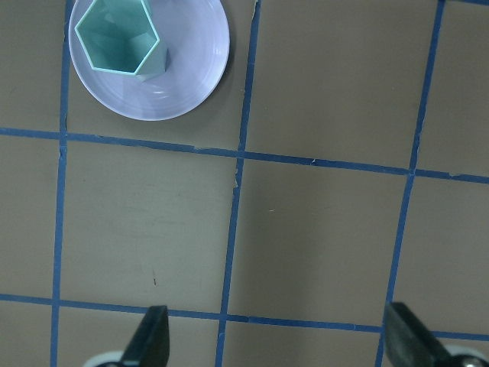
Robot, how far are your fingertips from the cup at column 121, row 42?
~41.3 centimeters

